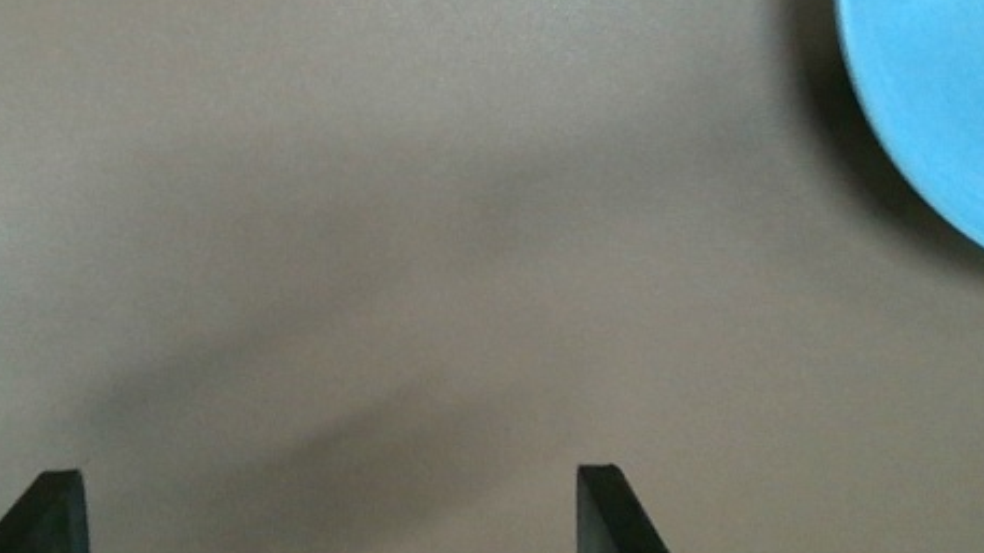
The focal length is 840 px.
**Question:** Could you work out the full three-part move from my fingertips to the blue plate @ 959,65?
Options: left 18.8 cm, then down 8.3 cm, then forward 10.0 cm | right 18.8 cm, then up 8.3 cm, then forward 10.0 cm | left 18.8 cm, then up 8.3 cm, then forward 10.0 cm | right 18.8 cm, then down 8.3 cm, then forward 10.0 cm
**Answer:** right 18.8 cm, then up 8.3 cm, then forward 10.0 cm

